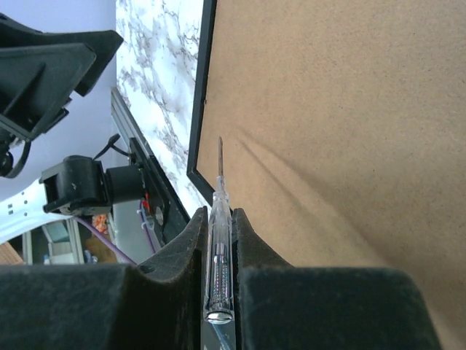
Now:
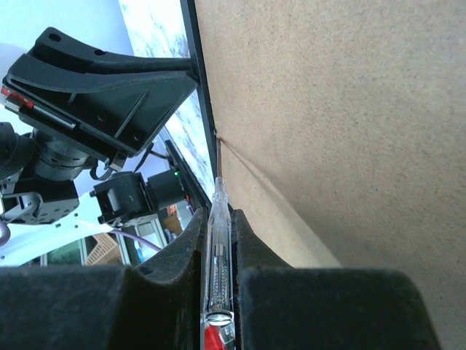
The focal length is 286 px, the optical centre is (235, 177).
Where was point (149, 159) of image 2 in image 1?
[109, 152]
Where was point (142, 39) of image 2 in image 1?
[137, 29]
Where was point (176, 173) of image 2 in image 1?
[139, 169]
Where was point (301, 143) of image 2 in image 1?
[343, 94]
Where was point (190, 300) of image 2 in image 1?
on the gripper
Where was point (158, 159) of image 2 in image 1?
[117, 154]
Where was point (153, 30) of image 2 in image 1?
[159, 18]
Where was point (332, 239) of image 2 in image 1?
[355, 182]
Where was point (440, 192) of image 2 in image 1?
out of view
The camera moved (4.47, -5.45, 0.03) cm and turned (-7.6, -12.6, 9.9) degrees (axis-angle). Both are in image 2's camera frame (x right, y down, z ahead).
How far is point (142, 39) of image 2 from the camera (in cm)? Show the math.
Same point in image 1: (137, 29)
Lens distortion: small
Corrected for the turn = (137, 29) rotated by (7.6, 12.6, -9.9) degrees = (171, 3)
Parallax in y = 3 - 39 = -36 px
Pixels from centre = 3 - 177 = -174 px
Depth = (focal length * move down - pixels from centre * move ahead) / parallax = (286 * (-5.45) - (-174) * 0.03) / (-36) = (-1558.7 - (-5.22)) / (-36) = -1553.48 / (-36) = 43.2 cm
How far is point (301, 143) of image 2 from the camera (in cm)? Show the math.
Same point in image 1: (343, 94)
Lens distortion: small
Corrected for the turn = (343, 94) rotated by (7.6, 12.6, -9.9) degrees = (408, 11)
Parallax in y = 11 - 143 = -132 px
Pixels from centre = 11 - 177 = -166 px
Depth = (focal length * move down - pixels from centre * move ahead) / parallax = (286 * (-5.45) - (-166) * 0.03) / (-132) = (-1558.7 - (-4.98)) / (-132) = -1553.72 / (-132) = 11.8 cm
